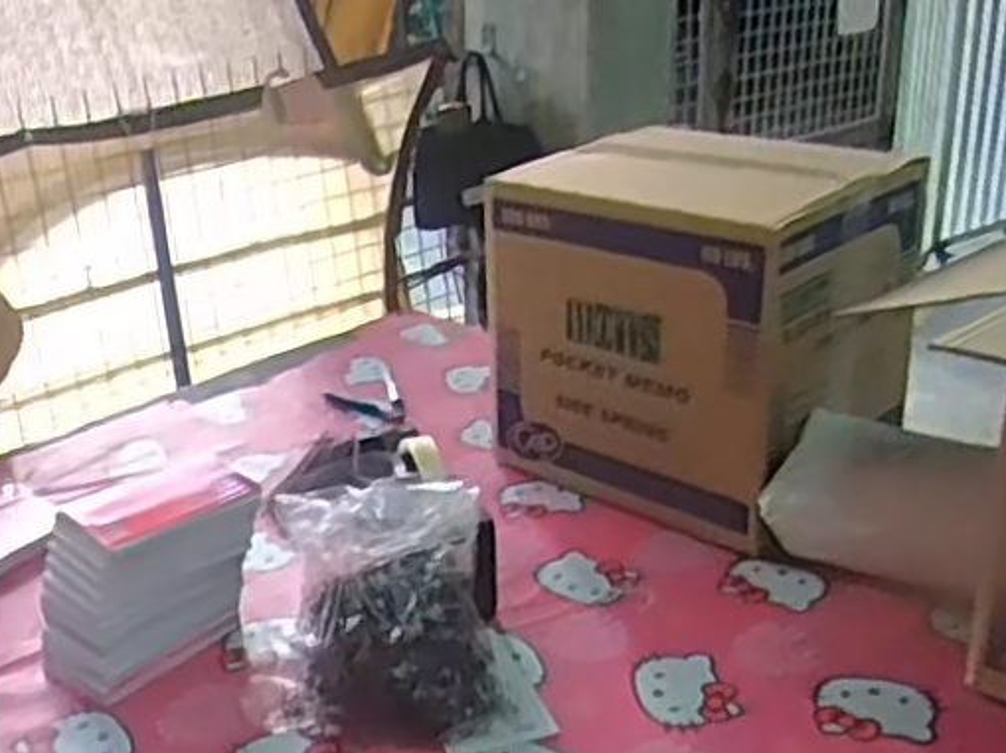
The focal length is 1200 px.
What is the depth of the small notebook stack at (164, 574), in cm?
92.2
